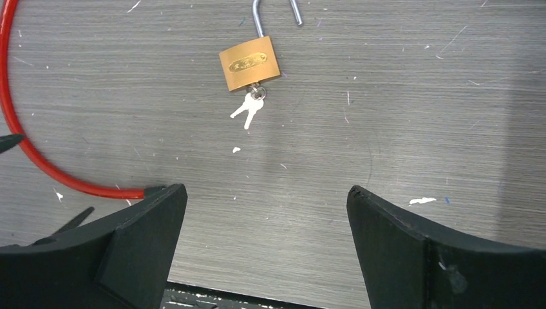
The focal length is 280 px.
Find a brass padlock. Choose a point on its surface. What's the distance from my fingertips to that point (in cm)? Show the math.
Where the fingertips would meet: at (263, 191), depth ≈ 14.9 cm
Brass padlock: at (249, 59), depth ≈ 33.4 cm
Forward = object depth − fingertip depth = 33.4 − 14.9 = 18.5 cm
Right of the fingertips ≈ -2.1 cm
Down from the fingertips ≈ -13.6 cm
Straight-line distance = √(forward² + right² + down²) = √(18.5² + (-2.1)² + (-13.6)²) = 23.1 cm
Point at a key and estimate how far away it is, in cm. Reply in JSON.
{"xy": [253, 104], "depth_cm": 35.1}
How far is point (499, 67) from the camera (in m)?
0.306
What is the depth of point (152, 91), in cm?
37.4
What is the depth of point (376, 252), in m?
0.110
